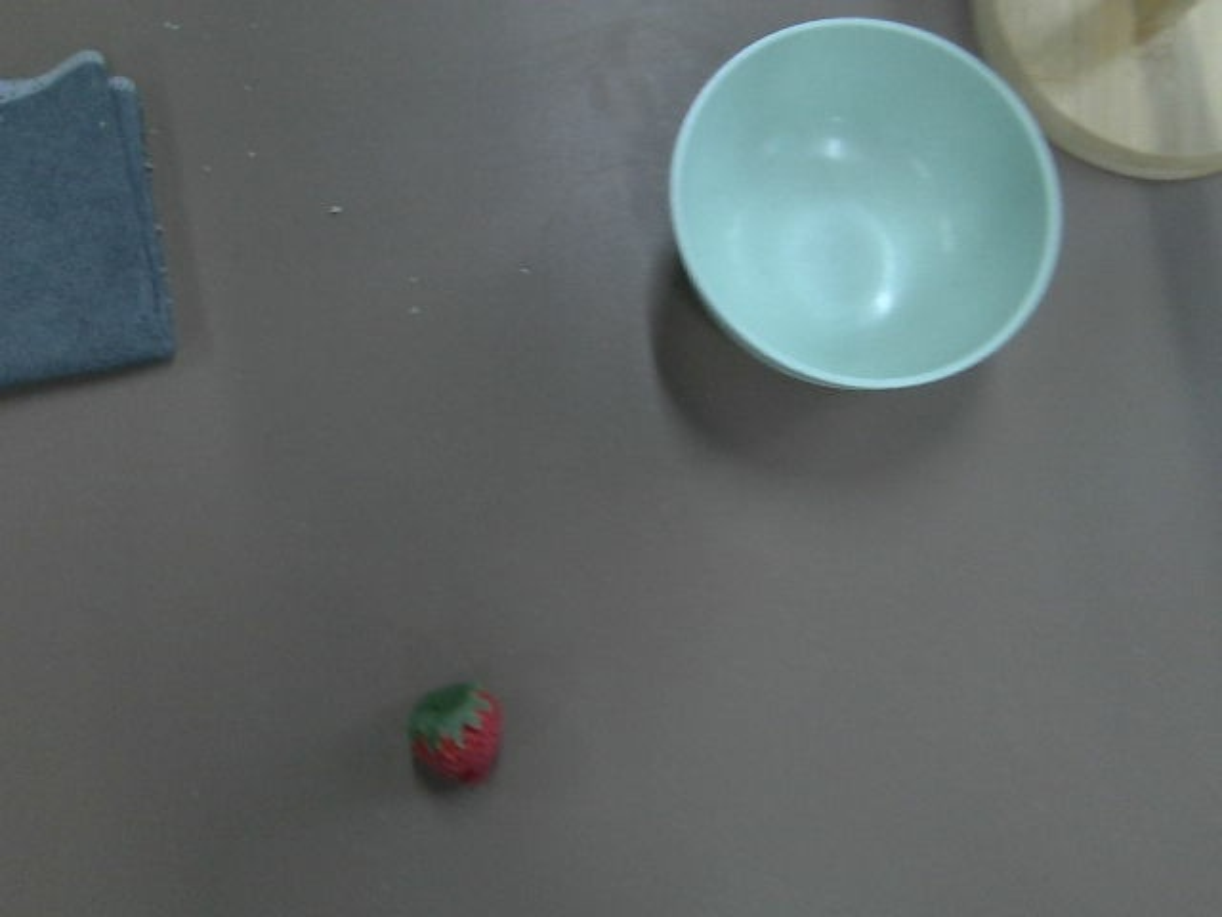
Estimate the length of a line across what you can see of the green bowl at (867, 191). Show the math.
Physical span ≈ 13.5 cm
Edges: (671, 204), (1060, 204)
Apparent span = 1060 - 671 = 389 px
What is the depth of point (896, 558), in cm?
33.9
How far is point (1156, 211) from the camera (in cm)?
36.5
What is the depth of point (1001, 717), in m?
0.331
